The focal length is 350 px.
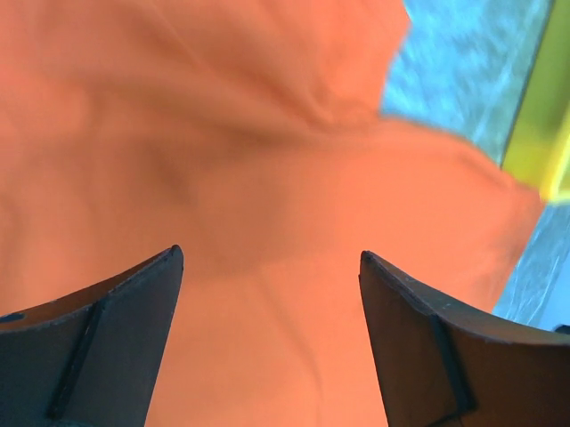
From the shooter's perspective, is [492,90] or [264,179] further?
[492,90]

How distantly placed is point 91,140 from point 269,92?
0.105 metres

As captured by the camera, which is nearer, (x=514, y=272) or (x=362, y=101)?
(x=362, y=101)

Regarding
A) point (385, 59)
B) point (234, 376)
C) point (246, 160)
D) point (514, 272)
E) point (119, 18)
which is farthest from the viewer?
point (514, 272)

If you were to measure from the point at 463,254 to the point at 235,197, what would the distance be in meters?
0.311

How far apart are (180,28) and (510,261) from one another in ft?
1.684

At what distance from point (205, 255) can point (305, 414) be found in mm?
230

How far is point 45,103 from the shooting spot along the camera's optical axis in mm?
162

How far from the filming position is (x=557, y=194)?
0.343 m

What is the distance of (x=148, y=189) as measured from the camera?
0.653ft

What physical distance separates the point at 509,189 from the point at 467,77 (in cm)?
18.0

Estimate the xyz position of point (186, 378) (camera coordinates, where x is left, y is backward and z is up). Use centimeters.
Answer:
(7.3, -26.0, -12.3)

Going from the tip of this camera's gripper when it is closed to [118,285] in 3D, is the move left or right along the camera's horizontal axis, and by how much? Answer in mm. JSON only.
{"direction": "left", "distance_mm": 42}

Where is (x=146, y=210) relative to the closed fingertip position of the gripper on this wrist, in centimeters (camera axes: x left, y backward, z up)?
(7.4, -5.3, 2.1)

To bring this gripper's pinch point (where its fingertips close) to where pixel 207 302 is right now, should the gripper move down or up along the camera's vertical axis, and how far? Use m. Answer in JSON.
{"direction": "down", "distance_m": 0.044}

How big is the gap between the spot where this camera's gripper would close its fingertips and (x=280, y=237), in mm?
111

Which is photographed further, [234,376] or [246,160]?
[234,376]

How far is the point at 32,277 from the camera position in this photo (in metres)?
0.184

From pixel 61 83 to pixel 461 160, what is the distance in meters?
0.336

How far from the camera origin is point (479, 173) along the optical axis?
0.370m

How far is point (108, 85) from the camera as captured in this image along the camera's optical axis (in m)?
0.172

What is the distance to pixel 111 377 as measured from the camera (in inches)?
3.56

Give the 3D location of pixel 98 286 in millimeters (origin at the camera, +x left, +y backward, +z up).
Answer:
(54, -101, -20)

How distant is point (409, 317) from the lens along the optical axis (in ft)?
0.295

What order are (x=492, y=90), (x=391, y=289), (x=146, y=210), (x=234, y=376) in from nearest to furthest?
(x=391, y=289) < (x=146, y=210) < (x=234, y=376) < (x=492, y=90)

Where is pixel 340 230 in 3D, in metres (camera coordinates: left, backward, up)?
(-0.047, -0.290, -0.013)

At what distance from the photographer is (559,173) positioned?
0.328 m
